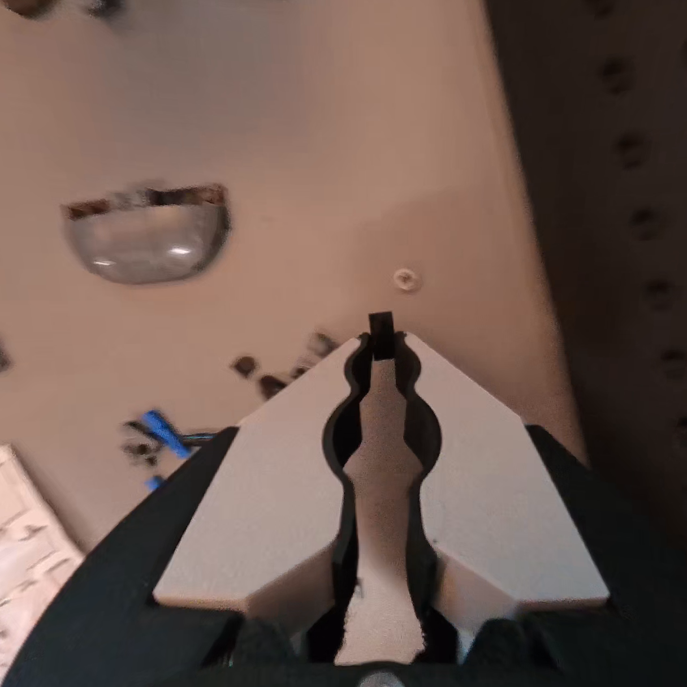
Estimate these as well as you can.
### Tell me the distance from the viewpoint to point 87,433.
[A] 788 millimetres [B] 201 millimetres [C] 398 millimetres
B

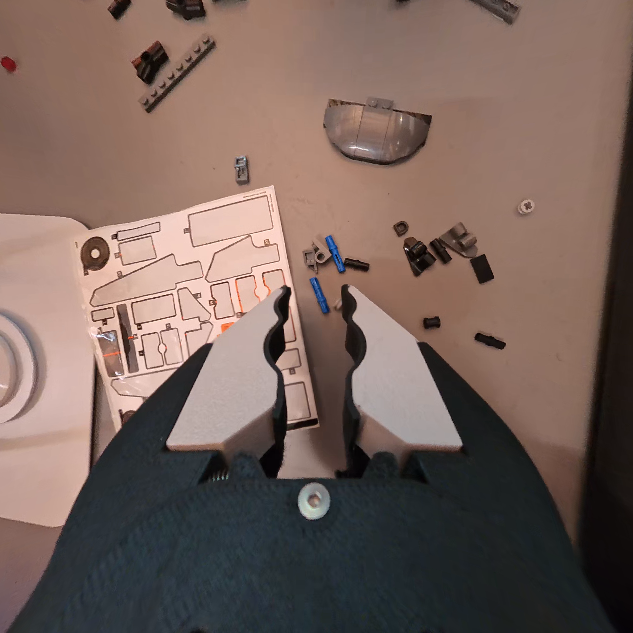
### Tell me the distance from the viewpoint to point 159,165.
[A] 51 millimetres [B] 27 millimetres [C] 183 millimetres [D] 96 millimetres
C

